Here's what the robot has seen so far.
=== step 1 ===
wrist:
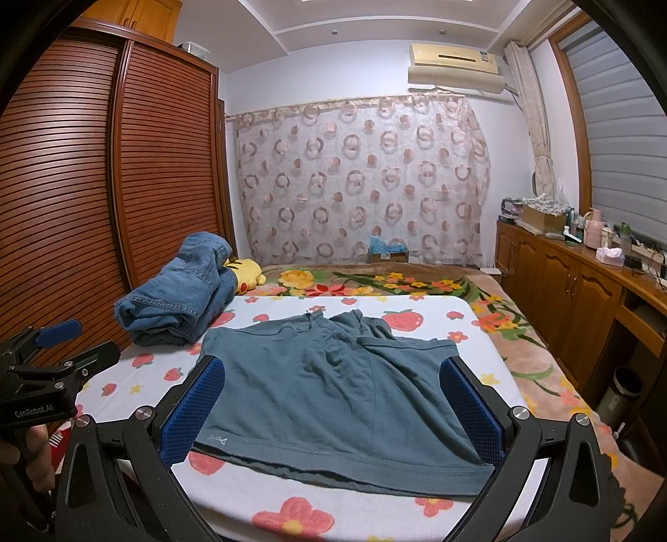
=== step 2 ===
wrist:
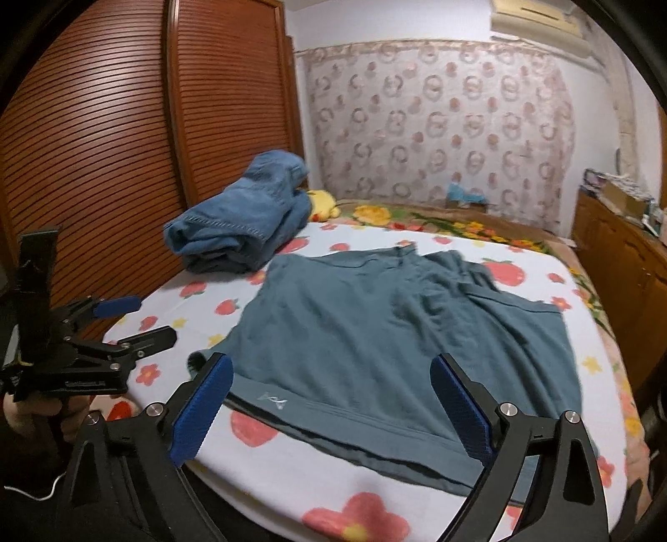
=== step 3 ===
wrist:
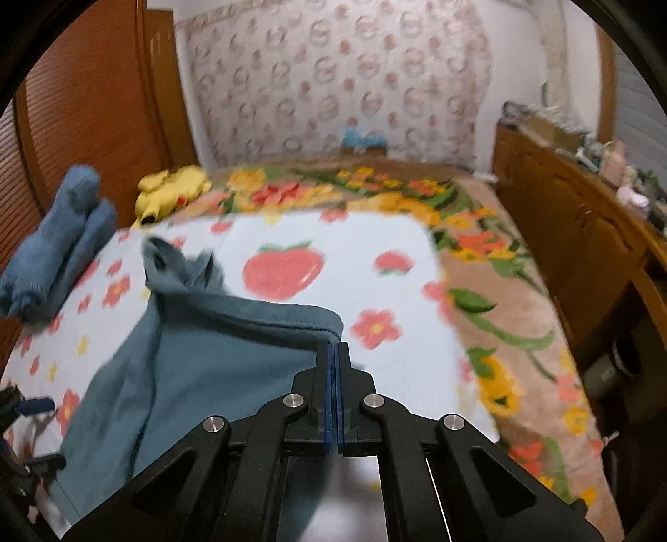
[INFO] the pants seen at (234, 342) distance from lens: 167 mm
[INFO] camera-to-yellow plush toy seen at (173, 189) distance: 889 mm
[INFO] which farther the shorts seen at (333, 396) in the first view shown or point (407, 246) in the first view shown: Point (407, 246) in the first view shown
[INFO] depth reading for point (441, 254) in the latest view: 656 mm
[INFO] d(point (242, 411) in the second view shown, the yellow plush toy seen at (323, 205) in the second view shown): 1155 mm
